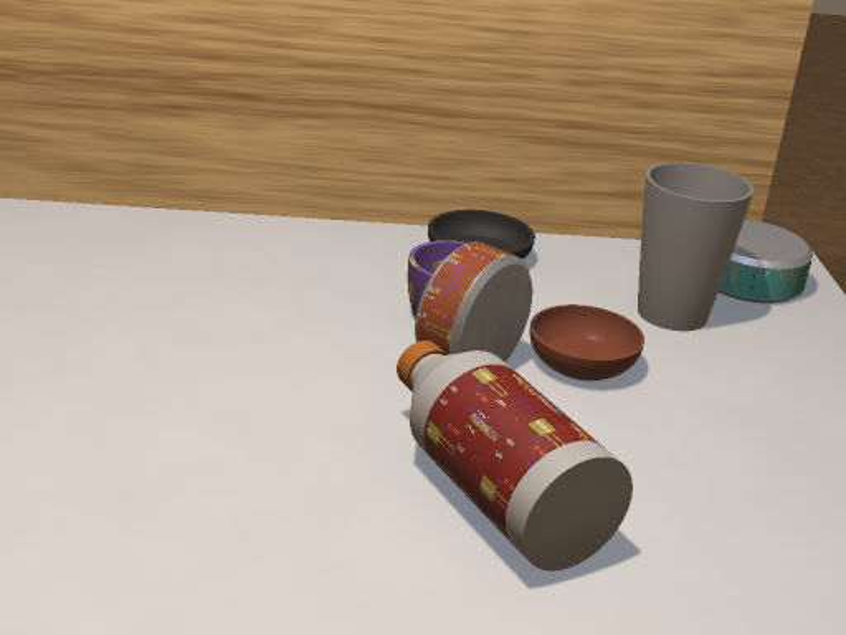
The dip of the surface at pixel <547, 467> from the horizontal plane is 31 degrees.
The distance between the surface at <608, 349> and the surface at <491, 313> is 11.1 centimeters.
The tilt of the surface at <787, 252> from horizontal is 1 degree.
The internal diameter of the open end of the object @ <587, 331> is 7.1 centimeters.
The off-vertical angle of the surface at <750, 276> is 0 degrees.
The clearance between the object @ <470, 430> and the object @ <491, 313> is 0.6 centimeters.
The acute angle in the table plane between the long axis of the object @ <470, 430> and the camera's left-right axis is 60 degrees.
